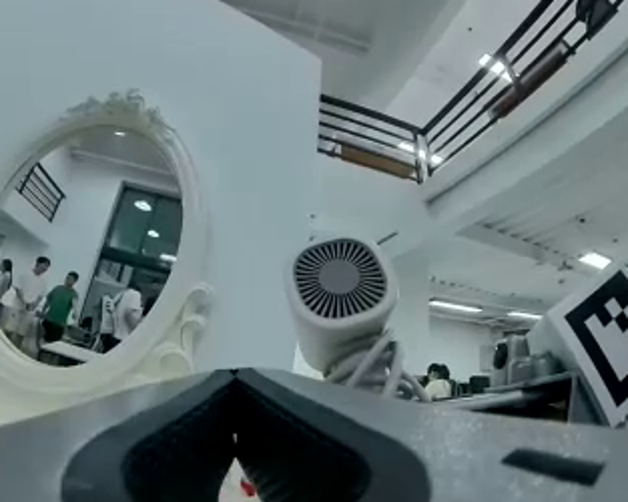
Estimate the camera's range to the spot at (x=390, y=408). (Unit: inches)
3.3
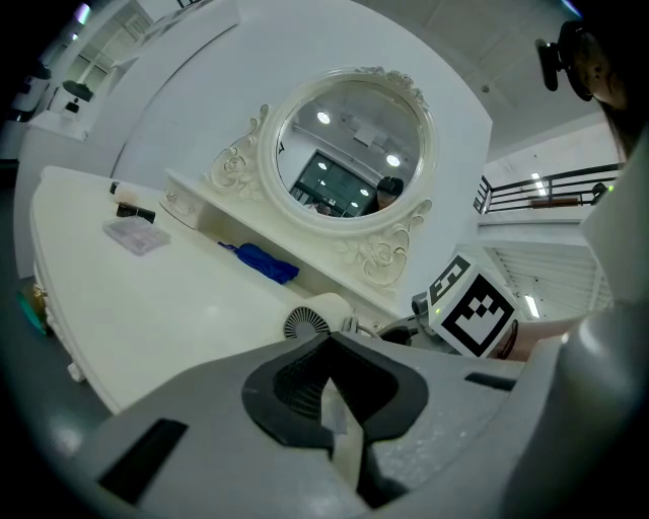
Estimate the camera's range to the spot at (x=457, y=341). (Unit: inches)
3.6
